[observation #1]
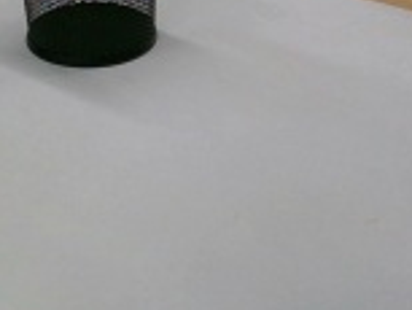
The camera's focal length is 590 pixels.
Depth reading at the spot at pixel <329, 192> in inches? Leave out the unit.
10.2
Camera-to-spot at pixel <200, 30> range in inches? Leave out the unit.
15.0
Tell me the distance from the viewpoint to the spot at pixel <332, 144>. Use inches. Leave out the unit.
11.3
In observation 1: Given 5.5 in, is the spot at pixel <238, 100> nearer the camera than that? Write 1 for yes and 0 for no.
0
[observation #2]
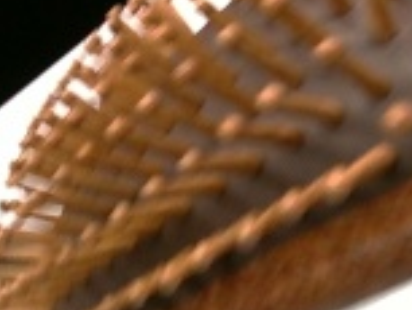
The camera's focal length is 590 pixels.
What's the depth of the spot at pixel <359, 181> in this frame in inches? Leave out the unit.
3.1
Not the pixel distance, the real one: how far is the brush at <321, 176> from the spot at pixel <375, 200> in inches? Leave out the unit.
0.3
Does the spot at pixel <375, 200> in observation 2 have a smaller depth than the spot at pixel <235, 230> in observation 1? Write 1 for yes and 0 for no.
1
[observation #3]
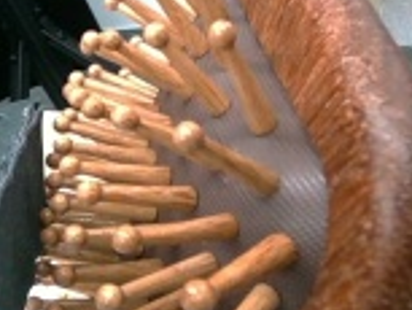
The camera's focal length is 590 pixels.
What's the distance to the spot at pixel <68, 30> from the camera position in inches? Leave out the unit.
59.0
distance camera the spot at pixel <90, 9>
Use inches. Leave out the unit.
57.1
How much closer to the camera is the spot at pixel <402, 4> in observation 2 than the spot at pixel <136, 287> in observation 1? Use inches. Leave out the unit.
4.9
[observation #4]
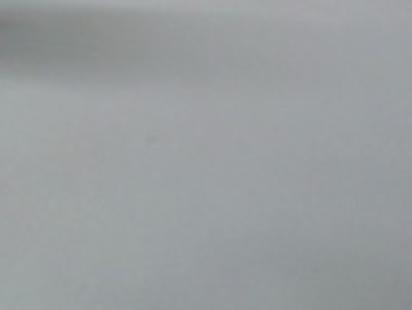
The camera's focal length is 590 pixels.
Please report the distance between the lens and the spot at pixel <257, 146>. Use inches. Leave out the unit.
9.3
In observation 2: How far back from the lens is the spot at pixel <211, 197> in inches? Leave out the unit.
3.6
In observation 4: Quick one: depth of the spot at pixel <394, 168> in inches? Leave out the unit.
8.7
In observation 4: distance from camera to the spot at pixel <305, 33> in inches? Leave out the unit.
12.0
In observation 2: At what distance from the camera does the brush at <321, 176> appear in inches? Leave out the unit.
3.3
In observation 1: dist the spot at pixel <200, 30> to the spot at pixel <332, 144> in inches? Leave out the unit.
5.4
